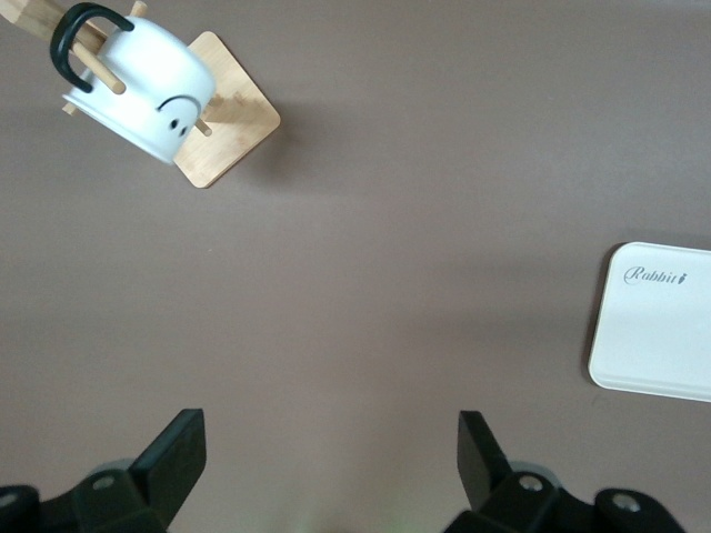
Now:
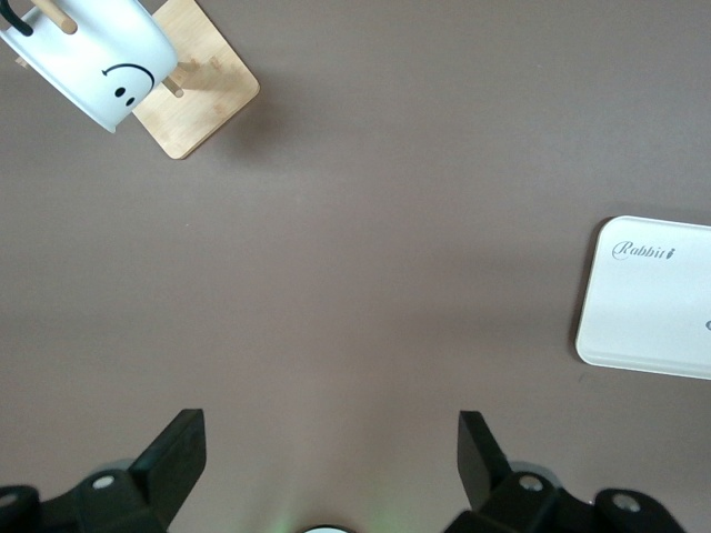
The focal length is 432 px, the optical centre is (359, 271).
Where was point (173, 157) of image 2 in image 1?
[198, 186]
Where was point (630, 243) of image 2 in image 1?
[642, 269]
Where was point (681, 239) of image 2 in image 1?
[693, 264]
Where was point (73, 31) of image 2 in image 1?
[123, 91]
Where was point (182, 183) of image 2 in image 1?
[206, 211]
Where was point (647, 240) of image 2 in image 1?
[658, 265]
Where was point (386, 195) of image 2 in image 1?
[401, 222]
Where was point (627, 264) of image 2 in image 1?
[638, 289]
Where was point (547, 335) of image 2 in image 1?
[559, 359]
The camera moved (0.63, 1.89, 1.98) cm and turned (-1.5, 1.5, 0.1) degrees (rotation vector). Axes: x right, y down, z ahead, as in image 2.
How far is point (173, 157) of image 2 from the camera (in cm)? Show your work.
Same point in image 1: (198, 186)
Lens distortion: small
With the camera's turn undone = (198, 186) rotated by (1.5, -1.5, -0.1) degrees = (184, 174)
Disparity in y = 174 - 157 = 17 px
Pixels from centre = 174 - 271 = -97 px
Depth = (focal length * move down - pixels from centre * move ahead) / disparity = (432 * 1.89 - (-97) * 1.98) / 17 = (816.48 - (-192.06)) / 17 = 1008.54 / 17 = 59.3 cm
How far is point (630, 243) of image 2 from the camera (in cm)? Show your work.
Same point in image 1: (642, 269)
Lens distortion: small
With the camera's turn undone = (642, 269) rotated by (1.5, -1.5, -0.1) degrees = (626, 257)
Disparity in y = 257 - 243 = 14 px
Pixels from centre = 257 - 271 = -14 px
Depth = (focal length * move down - pixels from centre * move ahead) / disparity = (432 * 1.89 - (-14) * 1.98) / 14 = (816.48 - (-27.72)) / 14 = 844.2 / 14 = 60.3 cm
